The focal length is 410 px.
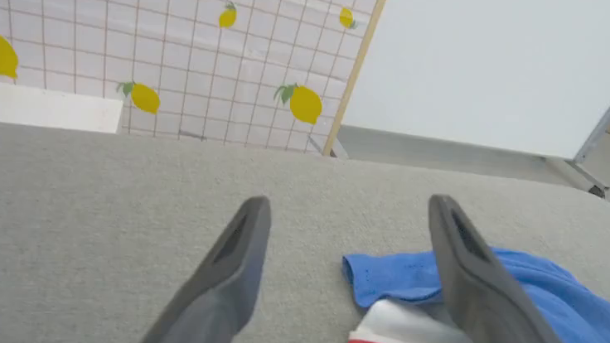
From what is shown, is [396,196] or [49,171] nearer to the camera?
[49,171]

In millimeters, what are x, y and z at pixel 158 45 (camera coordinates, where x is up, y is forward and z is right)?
(228, 762, -264)

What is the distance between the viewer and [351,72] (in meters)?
0.875

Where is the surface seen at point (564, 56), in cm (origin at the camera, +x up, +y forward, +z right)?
(35.7, 121.4, 80.2)

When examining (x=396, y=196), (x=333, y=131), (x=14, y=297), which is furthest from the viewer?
(x=333, y=131)

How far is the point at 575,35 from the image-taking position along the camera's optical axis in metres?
1.178

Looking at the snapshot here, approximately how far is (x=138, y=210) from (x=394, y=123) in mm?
1009

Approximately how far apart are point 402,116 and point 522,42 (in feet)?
1.331

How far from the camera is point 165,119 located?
2.778 feet

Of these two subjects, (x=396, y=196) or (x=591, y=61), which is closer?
(x=396, y=196)

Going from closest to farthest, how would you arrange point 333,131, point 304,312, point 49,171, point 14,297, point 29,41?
point 14,297
point 304,312
point 49,171
point 29,41
point 333,131

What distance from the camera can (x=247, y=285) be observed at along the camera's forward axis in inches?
3.50

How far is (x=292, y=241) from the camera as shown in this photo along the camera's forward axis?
301 millimetres

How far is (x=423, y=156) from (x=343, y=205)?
1.015 m

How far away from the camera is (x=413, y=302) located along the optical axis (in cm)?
24.8

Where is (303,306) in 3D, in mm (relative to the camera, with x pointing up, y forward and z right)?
(-84, 254, -1)

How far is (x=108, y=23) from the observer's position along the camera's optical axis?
0.720 metres

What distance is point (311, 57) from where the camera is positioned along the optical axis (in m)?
0.838

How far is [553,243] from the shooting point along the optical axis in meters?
0.424

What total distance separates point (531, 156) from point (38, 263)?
1.660 metres

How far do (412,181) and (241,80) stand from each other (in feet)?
1.644

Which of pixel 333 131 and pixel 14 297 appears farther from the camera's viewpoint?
pixel 333 131

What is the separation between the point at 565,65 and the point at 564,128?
263 millimetres
